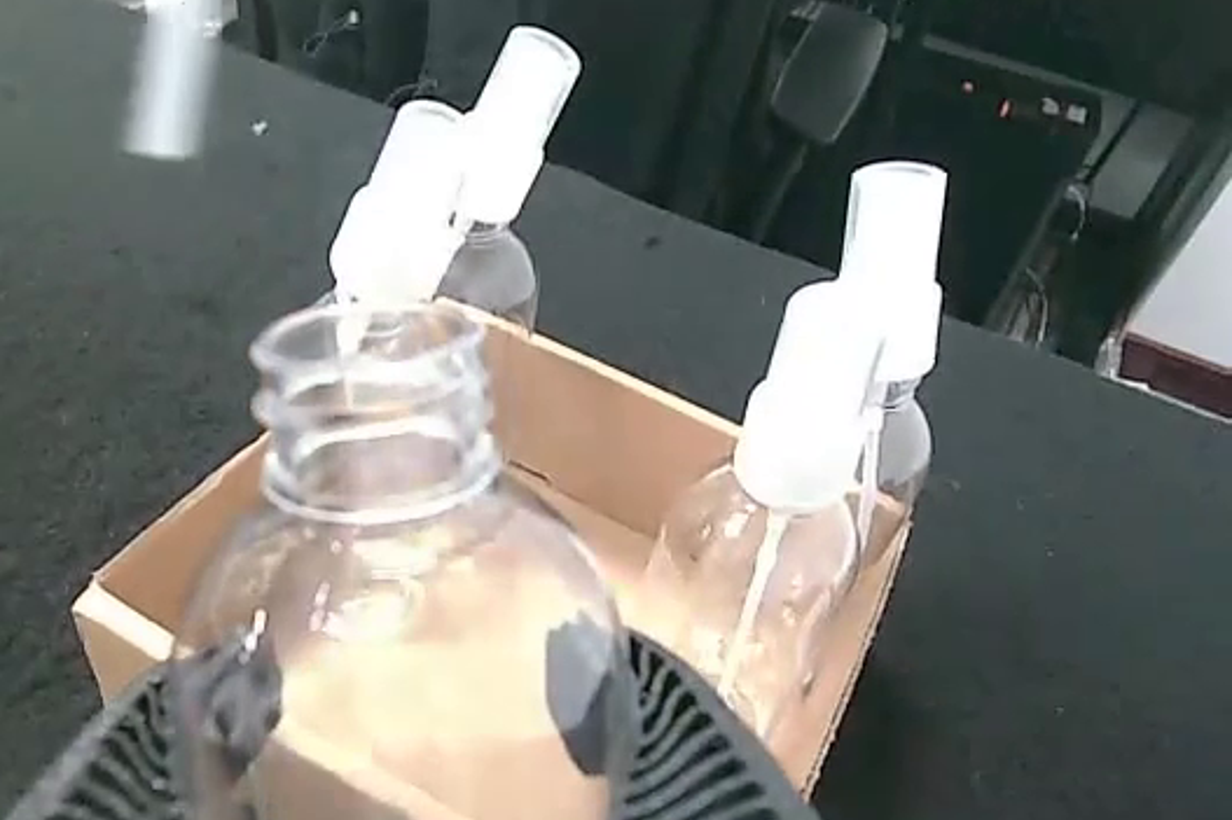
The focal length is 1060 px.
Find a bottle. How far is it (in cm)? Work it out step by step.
Pixel: (403, 629)
Edges: (174, 673), (625, 662)
Size in the image = sqrt((625 - 174)^2 + (673 - 662)^2) = 451 px
True size: about 4.6 cm
Distance = focal length * true size / size in the image = 1060 * 4.6 / 451 = 10.8 cm
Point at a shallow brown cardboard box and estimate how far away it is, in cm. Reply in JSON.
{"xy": [601, 442], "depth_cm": 36.0}
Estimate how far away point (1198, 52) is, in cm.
118.7
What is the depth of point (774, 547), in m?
0.250
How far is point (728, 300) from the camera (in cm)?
47.9
